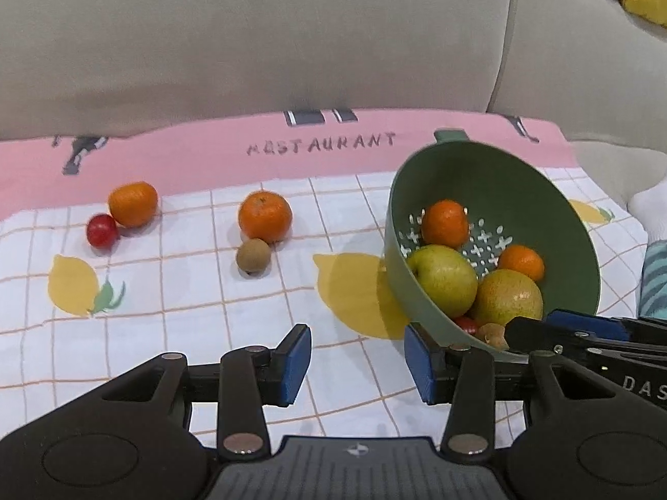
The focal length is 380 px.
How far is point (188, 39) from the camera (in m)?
0.345
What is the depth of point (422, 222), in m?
0.336
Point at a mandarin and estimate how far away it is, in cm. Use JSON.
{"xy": [133, 204], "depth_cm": 27.8}
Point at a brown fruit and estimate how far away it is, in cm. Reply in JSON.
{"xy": [253, 257], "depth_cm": 28.6}
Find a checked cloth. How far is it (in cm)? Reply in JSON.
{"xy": [191, 309], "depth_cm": 26.9}
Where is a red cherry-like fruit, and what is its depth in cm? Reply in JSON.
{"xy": [102, 230], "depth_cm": 26.6}
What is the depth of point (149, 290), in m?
0.269
